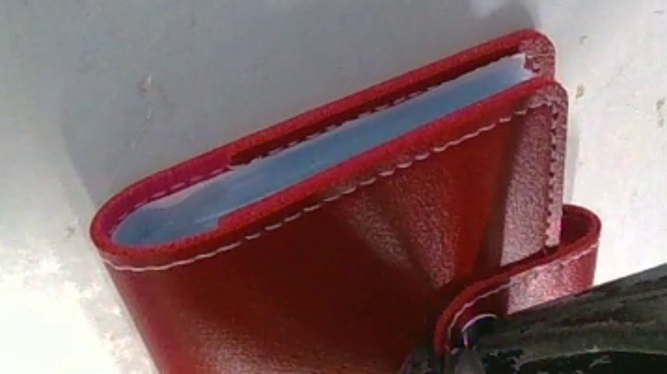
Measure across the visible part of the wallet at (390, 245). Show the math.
Real size ≈ 7.4 cm
Edge pixels: (158, 362), (563, 160)
Size in pixels = √((563 − 158)² + (362 − 160)²) = 453 px
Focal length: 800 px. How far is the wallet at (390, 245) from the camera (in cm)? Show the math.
Distance = focal length × real size / size in pixels = 800 × 7.4 / 453 = 13.1 cm
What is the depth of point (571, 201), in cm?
17.1
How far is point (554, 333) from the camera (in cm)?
12.8
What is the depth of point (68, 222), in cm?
11.0
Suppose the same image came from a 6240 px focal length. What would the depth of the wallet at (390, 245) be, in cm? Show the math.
Distance = focal length × real size / size in pixels = 6240 × 7.4 / 453 = 101.9 cm
